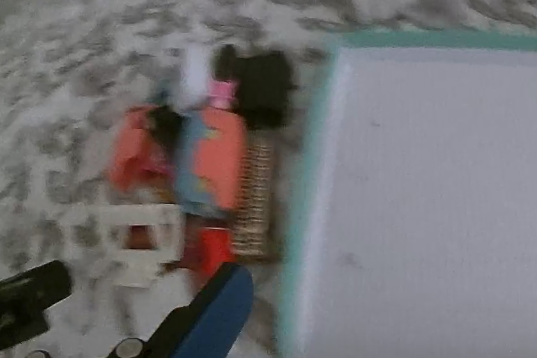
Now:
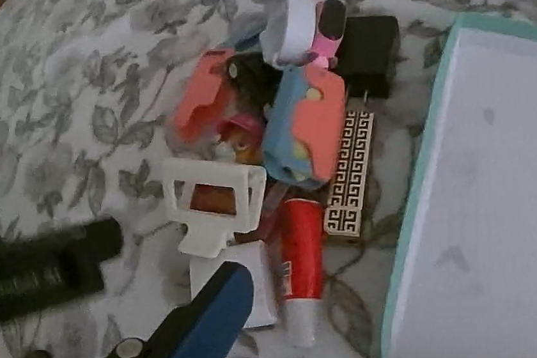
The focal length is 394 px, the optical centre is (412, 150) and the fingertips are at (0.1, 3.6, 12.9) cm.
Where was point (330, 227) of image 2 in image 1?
[239, 249]
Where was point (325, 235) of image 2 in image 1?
[236, 256]
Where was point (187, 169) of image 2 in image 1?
[119, 214]
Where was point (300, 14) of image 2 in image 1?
[197, 64]
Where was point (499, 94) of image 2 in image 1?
[387, 104]
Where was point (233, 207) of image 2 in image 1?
[157, 242]
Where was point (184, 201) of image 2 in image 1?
[120, 242]
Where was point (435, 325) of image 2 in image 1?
[341, 327]
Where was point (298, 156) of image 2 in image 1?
[202, 190]
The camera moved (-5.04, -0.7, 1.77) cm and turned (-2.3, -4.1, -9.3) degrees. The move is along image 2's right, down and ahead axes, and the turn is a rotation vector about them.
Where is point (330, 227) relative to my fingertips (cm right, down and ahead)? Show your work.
Same point in image 1: (239, 249)
Lens distortion: too large to triangulate
Estimated depth ≈ 19.8 cm
Right of the camera ≈ -4.2 cm
Down from the camera ≈ 4.0 cm
Offset = (right, down, depth) - fingertips = (-4.2, 4.0, 19.8) - (0.1, 3.6, 12.9) = (-4.3, 0.4, 6.9) cm
Between the fingers? no
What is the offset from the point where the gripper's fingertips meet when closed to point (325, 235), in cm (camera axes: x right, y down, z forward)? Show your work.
Same point in image 1: (236, 256)
Lens distortion: too large to triangulate
Estimated depth ≈ 19.8 cm
Right of the camera ≈ -4.5 cm
Down from the camera ≈ 4.4 cm
Offset = (right, down, depth) - fingertips = (-4.5, 4.4, 19.8) - (0.1, 3.6, 12.9) = (-4.6, 0.8, 6.9) cm
Between the fingers? no
